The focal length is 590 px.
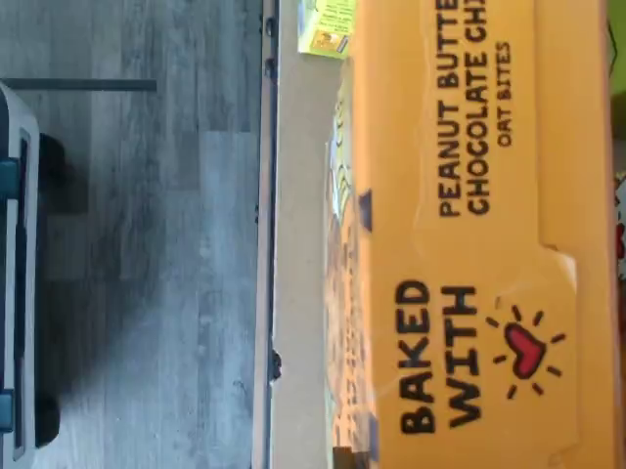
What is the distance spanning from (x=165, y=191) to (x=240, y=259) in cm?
16.4

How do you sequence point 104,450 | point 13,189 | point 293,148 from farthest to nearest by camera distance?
point 104,450, point 13,189, point 293,148

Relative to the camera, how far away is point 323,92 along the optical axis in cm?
26.6

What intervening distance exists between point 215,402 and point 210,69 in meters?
0.54

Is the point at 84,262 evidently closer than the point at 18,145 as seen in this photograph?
No

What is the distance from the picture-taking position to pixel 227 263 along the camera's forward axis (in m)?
0.97

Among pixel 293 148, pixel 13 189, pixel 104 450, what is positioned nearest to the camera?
pixel 293 148

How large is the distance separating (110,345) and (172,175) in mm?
289

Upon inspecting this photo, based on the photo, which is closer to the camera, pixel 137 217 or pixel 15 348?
pixel 15 348

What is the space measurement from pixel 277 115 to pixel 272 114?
13mm

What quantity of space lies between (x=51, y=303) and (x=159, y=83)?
0.39 meters

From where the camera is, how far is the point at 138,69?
974 millimetres

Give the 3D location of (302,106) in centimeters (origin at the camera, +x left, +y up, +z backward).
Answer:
(0.8, 6.2, -26.5)

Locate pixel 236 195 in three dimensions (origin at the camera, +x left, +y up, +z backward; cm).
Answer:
(14.1, 8.2, -97.6)

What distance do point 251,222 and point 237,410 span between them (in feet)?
1.00

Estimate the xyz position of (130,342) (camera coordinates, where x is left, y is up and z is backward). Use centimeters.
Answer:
(30.3, -15.4, -94.0)

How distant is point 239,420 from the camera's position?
94.6cm

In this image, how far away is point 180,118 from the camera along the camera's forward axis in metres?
0.97

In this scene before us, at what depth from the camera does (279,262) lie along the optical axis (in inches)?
10.26

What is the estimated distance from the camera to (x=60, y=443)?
0.92 meters

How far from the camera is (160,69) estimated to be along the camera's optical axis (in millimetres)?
977

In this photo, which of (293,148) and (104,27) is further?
(104,27)

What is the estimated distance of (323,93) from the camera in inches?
10.47
